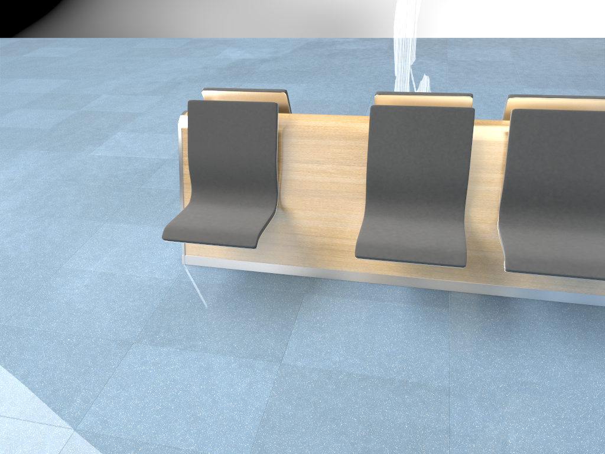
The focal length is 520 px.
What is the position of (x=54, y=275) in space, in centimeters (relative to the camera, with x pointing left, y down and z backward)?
(144, 28, -303)

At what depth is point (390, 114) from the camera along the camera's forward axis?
8.34ft

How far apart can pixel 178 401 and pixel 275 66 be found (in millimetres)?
4950

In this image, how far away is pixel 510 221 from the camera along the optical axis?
2.53 metres

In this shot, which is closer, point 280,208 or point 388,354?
point 388,354

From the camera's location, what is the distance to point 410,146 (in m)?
2.55

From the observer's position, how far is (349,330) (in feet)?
8.28

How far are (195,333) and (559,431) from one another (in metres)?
1.63

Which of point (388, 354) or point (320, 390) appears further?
point (388, 354)

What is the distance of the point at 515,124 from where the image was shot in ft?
7.95

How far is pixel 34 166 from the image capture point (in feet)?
14.1

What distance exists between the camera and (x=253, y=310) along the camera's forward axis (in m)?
2.68

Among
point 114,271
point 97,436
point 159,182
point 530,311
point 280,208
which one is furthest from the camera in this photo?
point 159,182

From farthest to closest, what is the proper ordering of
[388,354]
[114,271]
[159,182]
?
[159,182]
[114,271]
[388,354]

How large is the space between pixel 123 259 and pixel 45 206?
1.02 meters

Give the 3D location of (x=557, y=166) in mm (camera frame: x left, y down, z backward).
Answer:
(-1175, -279, -2414)

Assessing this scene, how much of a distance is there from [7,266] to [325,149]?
79.9 inches

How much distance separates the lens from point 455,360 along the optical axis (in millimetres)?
2331

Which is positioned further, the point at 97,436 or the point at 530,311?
the point at 530,311

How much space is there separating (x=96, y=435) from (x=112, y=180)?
7.68ft

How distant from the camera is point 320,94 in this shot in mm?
5417

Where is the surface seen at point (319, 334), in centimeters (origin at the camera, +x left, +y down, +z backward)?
(-8, 51, -251)

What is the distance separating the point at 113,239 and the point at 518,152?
241 centimetres
